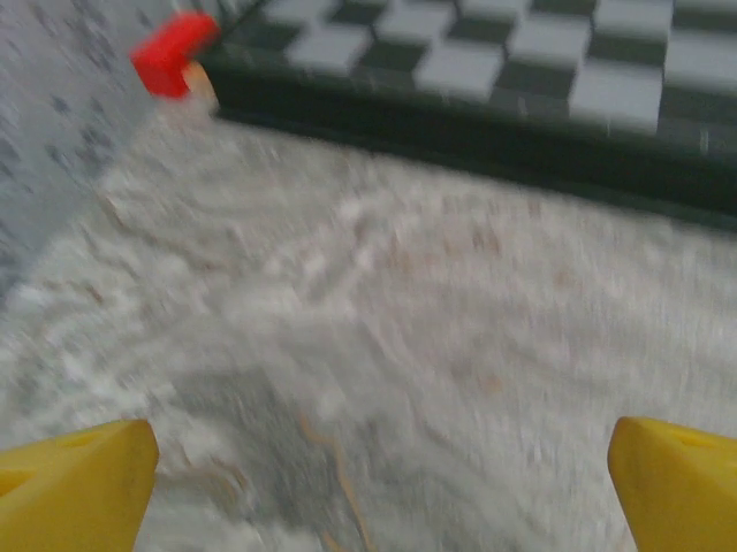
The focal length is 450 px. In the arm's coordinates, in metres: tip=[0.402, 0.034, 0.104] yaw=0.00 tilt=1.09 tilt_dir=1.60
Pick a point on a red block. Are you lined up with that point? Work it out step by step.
Red block: pixel (159, 60)
Where the gripper would land if lowered straight down: (395, 516)
Offset right in the picture ≈ -0.147 m
Offset up in the picture ≈ 0.262 m
Picture right, in the arm's axes = (cos(yaw), sin(yaw)) = (cos(0.00), sin(0.00)) = (1.000, 0.000)
Picture up, in the arm's axes = (-sin(yaw), cos(yaw)) = (0.000, 1.000)
Move = offset right × picture right + offset up × picture up = -0.147 × (1.000, 0.000) + 0.262 × (0.000, 1.000) = (-0.147, 0.262) m
Target = tip + move = (0.402, 0.034) + (-0.147, 0.262) = (0.255, 0.296) m
Distance to move = √((-0.147)² + 0.262²) = 0.300 m
Lined up (within 0.02 m)? 0.300 ≥ 0.02, so no
